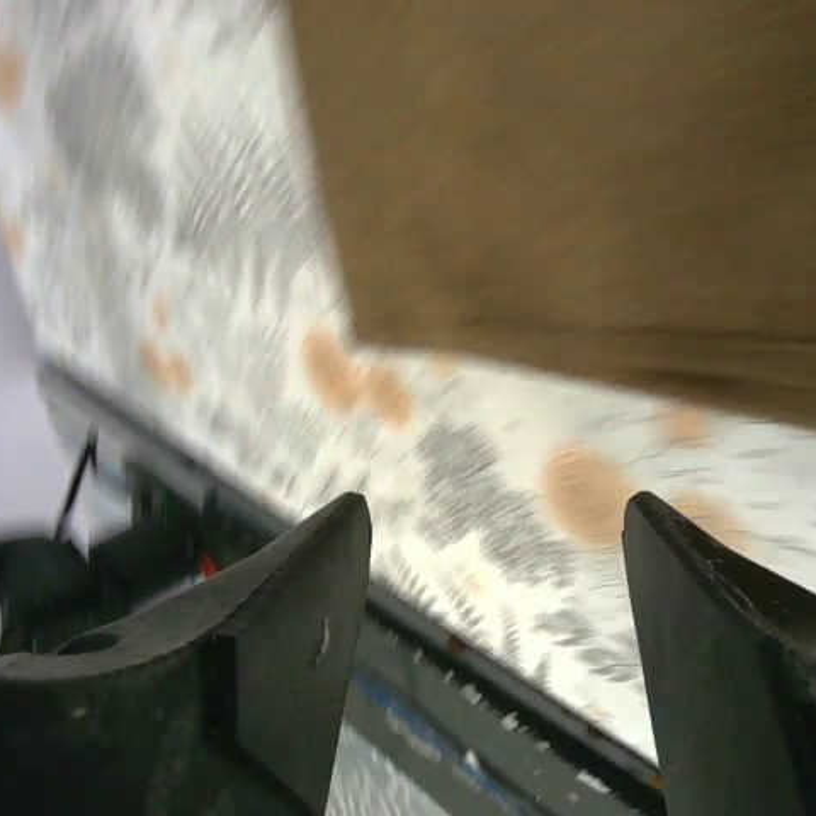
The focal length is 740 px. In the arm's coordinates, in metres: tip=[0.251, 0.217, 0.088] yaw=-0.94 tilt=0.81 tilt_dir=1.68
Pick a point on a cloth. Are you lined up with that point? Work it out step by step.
Cloth: pixel (770, 208)
Where the gripper would land, going straight down: (699, 374)
Offset right in the image ≈ 0.012 m
Offset up in the image ≈ 0.047 m
Image right, in the arm's axes = (cos(yaw), sin(yaw)) = (cos(-0.94), sin(-0.94)) = (0.590, -0.808)
Image up, in the arm's axes = (-sin(yaw), cos(yaw)) = (0.808, 0.590)
Move = offset right * image right + offset up * image up = 0.012 * (0.590, -0.808) + 0.047 * (0.808, 0.590) = (0.045, 0.018) m
Target = tip + move = (0.251, 0.217) + (0.045, 0.018) = (0.296, 0.235) m
Length of the move = sqrt(0.045^2 + 0.018^2) = 0.048 m
Lined up (within 0.02 m)? 0.048 >= 0.02, so no
